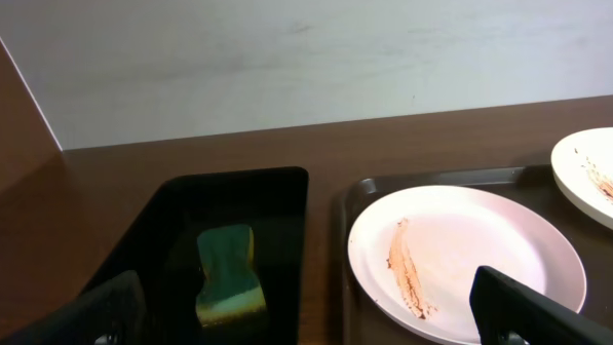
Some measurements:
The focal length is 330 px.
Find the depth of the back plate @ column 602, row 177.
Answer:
The camera is 35.8 cm from the back plate @ column 602, row 177.
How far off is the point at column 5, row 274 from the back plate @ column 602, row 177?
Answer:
About 67.8 cm apart.
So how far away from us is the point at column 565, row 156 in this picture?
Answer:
Approximately 37.2 cm.
